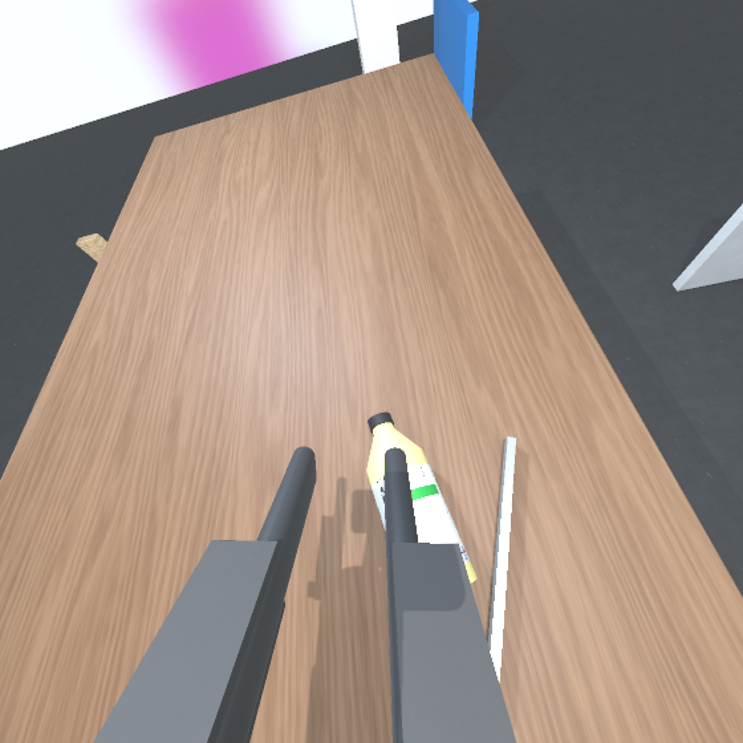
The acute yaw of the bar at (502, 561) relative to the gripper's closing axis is 76 degrees.
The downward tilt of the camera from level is 59 degrees.
